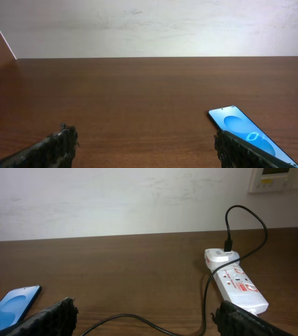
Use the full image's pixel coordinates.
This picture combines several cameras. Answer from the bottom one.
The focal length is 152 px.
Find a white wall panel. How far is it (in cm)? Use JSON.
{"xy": [274, 179], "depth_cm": 49.7}
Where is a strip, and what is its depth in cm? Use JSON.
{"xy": [239, 284], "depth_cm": 30.5}
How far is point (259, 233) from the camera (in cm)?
56.4
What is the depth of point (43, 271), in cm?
44.9
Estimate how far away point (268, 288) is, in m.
0.327
